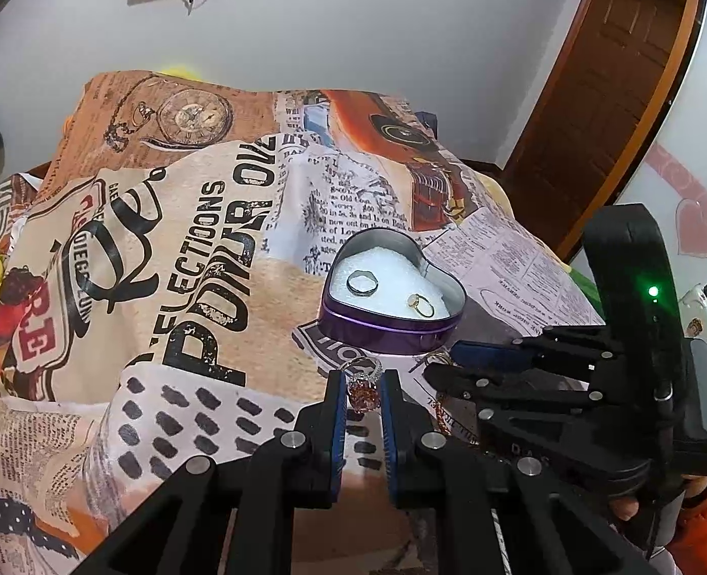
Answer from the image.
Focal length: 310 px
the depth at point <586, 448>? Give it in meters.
0.080 meters
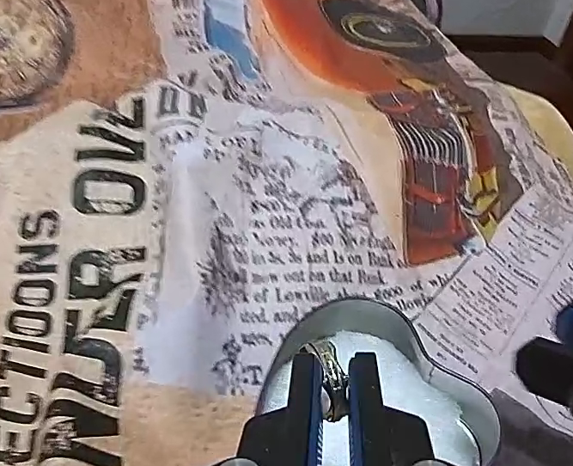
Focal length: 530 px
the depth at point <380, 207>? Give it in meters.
0.306 meters
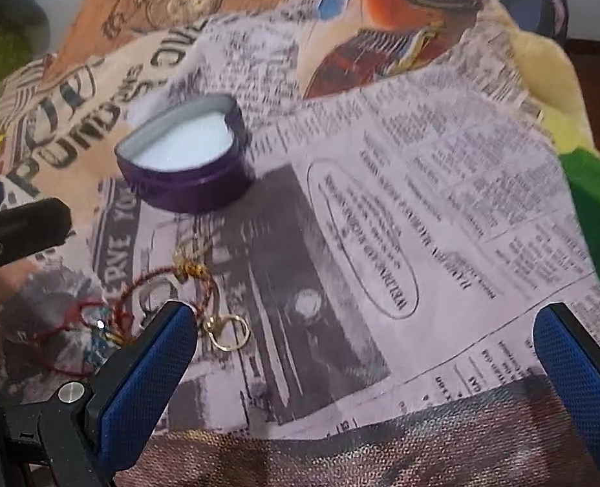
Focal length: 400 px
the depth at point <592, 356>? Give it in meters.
0.076 meters
